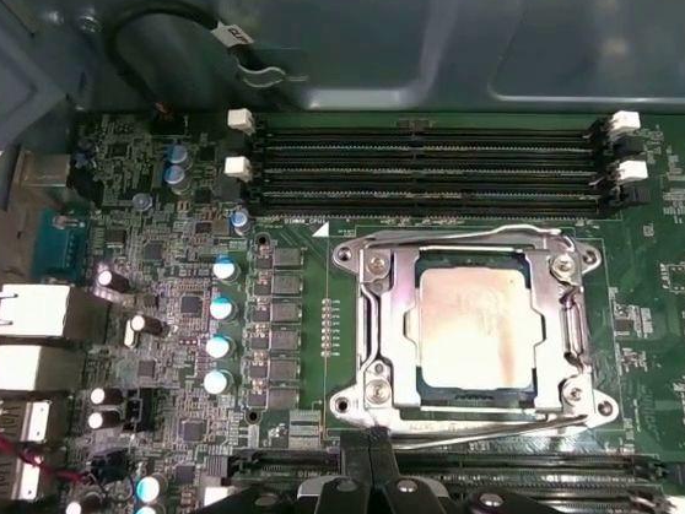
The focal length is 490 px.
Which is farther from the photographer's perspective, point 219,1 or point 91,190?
point 91,190

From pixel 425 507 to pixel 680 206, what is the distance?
166mm

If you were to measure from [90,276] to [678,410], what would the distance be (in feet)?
0.734

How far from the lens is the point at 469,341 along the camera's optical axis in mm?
173

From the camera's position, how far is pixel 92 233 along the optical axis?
192 millimetres

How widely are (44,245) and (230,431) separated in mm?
98

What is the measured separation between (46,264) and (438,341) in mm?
147

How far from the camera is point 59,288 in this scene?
0.157 meters

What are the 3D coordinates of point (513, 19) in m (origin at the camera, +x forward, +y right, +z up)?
(0.157, 0.055, 0.077)

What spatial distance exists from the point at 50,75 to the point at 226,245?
80mm

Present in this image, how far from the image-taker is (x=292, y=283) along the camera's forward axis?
7.10 inches

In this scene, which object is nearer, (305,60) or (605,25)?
(605,25)

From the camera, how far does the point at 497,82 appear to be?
7.47 inches

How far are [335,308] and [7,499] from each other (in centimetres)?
12.6

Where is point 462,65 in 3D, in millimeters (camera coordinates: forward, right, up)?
(181, 44, 71)

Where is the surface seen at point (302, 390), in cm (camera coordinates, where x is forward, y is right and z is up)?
(17.6, -1.4, -4.9)

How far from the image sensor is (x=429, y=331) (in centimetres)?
17.4

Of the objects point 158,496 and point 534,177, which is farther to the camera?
point 534,177

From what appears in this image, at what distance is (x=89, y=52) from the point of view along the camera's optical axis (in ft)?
0.530

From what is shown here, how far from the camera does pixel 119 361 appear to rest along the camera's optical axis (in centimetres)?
17.9

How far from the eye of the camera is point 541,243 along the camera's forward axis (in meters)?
0.186
